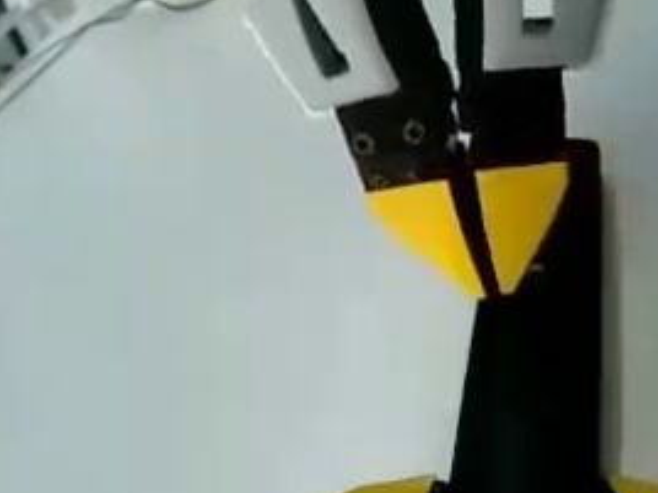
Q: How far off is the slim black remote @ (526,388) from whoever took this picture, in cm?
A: 12.4cm
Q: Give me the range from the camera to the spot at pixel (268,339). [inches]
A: 7.4in
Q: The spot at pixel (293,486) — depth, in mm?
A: 148mm
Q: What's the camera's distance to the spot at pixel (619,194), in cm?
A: 16.3cm
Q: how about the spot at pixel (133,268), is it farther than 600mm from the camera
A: No
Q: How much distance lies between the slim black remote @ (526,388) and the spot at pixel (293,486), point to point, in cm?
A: 7.7cm
